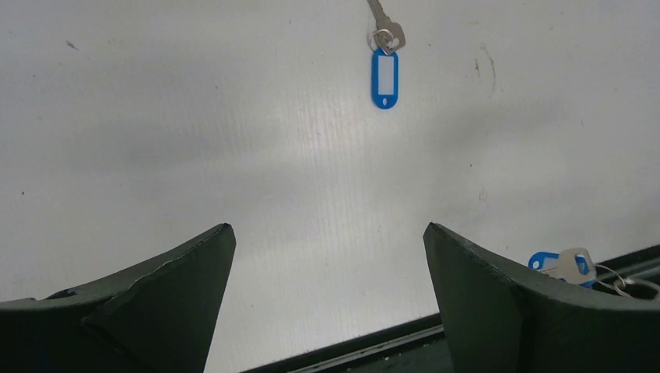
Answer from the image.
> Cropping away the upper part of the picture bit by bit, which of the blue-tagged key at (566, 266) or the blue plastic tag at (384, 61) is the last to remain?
the blue-tagged key
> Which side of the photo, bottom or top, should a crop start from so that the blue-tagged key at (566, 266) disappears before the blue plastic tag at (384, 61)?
bottom
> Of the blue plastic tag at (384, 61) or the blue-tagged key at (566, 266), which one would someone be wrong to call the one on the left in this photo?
the blue-tagged key
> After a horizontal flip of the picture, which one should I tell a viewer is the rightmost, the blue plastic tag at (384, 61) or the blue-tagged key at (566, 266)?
the blue plastic tag
